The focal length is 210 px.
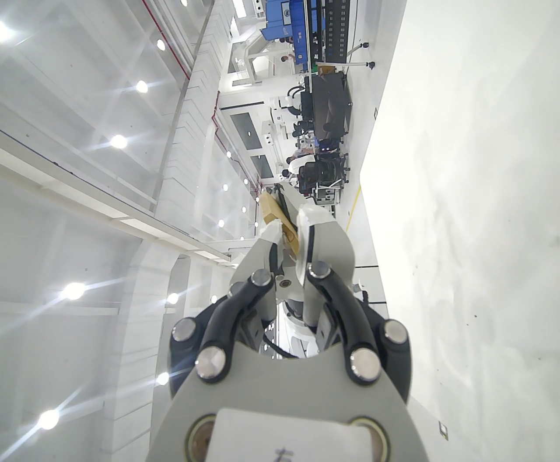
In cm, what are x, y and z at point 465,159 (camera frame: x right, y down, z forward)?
(21.6, -6.7, 23.8)

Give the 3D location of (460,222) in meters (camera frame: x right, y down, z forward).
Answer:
(0.228, 0.007, 0.259)

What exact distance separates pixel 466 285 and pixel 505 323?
0.061 metres

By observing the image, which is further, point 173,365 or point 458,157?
point 458,157

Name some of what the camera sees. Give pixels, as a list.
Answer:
- padlock (272, 213)

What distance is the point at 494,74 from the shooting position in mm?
184

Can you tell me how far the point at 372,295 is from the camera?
218.3 cm

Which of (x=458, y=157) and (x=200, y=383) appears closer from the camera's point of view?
(x=200, y=383)

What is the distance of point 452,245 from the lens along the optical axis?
0.280 m

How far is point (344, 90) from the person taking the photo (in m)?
3.843

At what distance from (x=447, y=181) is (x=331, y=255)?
0.266 meters

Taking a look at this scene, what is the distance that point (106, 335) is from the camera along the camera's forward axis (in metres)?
3.157

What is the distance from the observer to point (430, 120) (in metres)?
0.301

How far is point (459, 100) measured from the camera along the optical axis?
0.236 metres

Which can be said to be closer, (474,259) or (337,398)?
(337,398)

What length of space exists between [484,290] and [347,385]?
10.66 inches

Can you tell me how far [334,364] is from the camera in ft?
0.221

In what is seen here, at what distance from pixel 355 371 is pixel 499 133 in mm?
259
